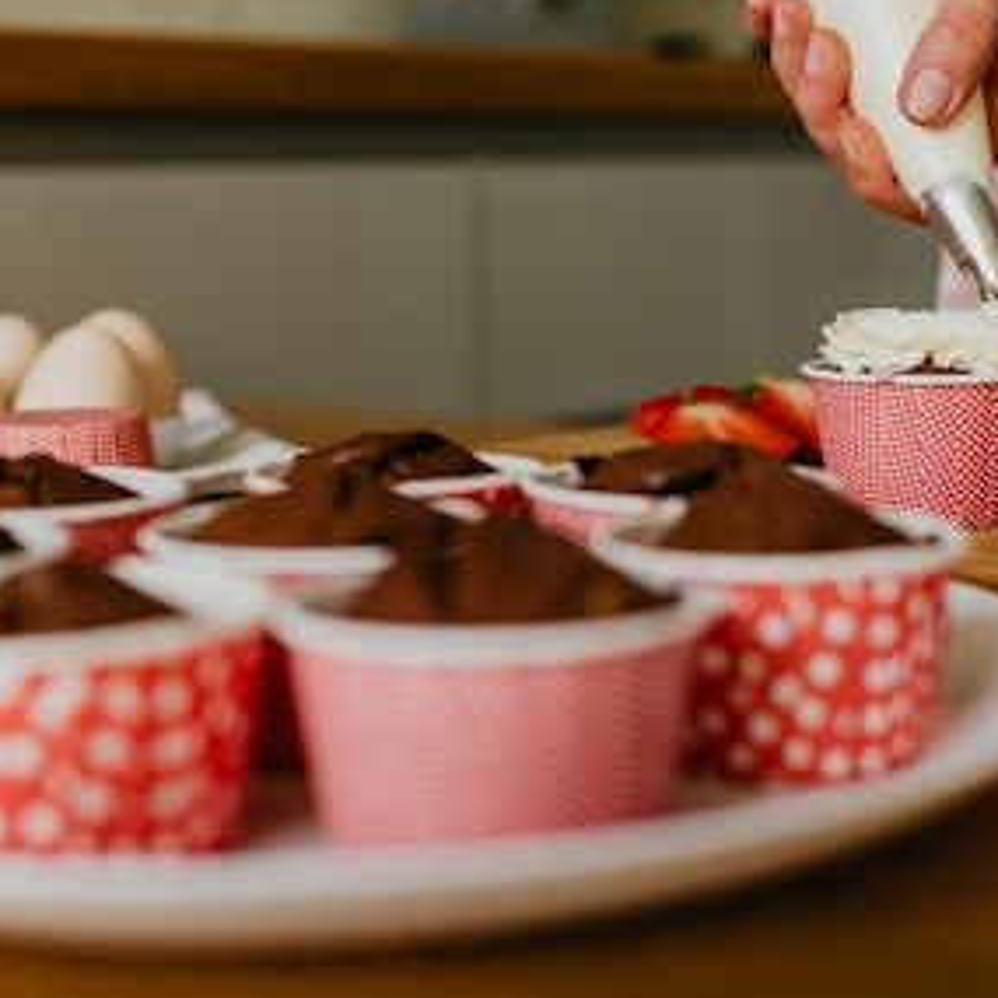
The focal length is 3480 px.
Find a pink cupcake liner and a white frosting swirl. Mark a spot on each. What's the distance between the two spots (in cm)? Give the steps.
Pink cupcake liner: at (488, 723), depth ≈ 64.6 cm
White frosting swirl: at (933, 341), depth ≈ 94.9 cm
Difference across the image ≈ 13.2 cm
Depth difference = 94.9 - 64.6 = 30.3 cm
Straight-line distance = √(difference across the image² + depth difference²) = √(13.2² + 30.3²) = 33.1 cm
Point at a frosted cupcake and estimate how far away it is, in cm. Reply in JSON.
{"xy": [936, 411], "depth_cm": 92.7}
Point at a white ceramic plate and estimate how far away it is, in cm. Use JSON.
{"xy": [281, 849], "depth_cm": 67.3}
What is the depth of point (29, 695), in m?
0.65
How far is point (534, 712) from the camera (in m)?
0.65
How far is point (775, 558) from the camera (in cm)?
69.5
